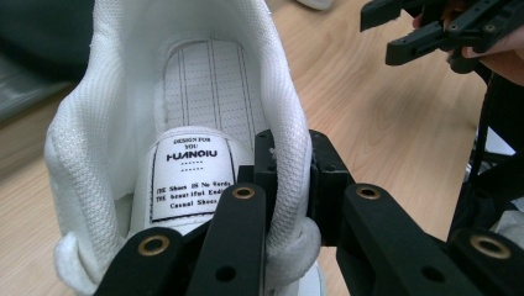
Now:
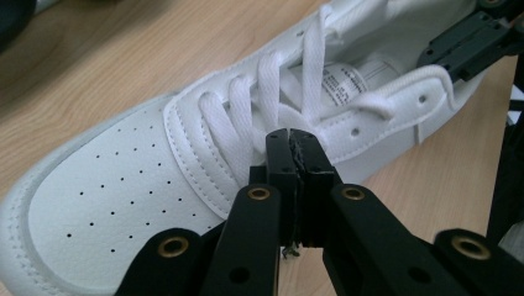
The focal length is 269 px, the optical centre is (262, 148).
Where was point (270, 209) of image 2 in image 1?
on the gripper
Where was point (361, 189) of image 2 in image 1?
on the gripper
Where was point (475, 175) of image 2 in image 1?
[438, 201]
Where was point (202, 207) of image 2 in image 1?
hidden
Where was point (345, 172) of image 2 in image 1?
hidden
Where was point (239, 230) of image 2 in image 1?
on the gripper
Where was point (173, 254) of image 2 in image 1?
on the gripper
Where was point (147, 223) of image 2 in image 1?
hidden
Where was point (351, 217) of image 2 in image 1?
on the gripper
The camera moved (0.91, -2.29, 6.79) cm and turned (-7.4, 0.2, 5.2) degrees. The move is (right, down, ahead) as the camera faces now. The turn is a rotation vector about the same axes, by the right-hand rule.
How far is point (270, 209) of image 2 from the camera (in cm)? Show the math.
Match in image 1: it moves with the camera, so can't triangulate
Depth by eye ≈ 6.7 cm
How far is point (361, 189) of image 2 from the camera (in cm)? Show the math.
Match in image 1: it moves with the camera, so can't triangulate
Depth by eye ≈ 7.5 cm
